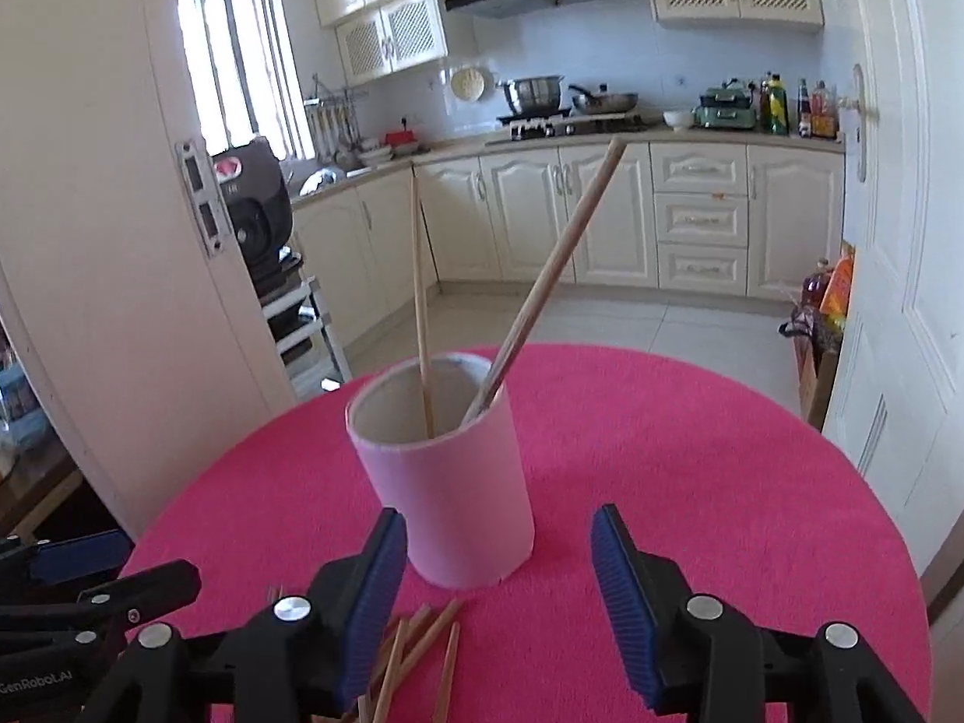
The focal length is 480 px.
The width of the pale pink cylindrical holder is 2.8 in.
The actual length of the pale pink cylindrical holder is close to 5.0 in.
